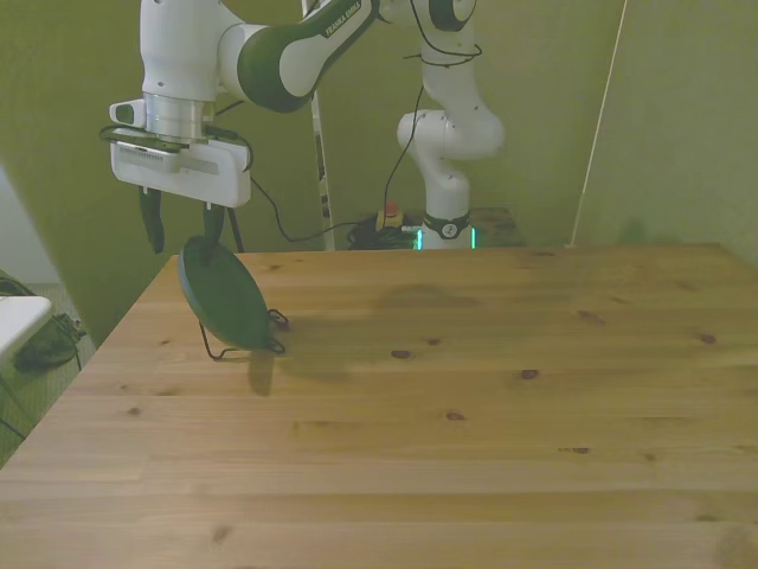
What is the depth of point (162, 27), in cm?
52.2
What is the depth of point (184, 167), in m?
0.604
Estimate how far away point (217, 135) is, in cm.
59.0
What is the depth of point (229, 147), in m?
0.582
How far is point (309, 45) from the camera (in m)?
0.564
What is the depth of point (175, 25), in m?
0.523
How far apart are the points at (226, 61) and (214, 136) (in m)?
0.093
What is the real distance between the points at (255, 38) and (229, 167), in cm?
15.4
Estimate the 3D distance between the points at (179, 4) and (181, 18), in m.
0.014
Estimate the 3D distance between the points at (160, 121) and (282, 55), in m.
0.171
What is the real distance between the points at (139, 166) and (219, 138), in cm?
12.9
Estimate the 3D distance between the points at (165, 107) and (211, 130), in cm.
5.8
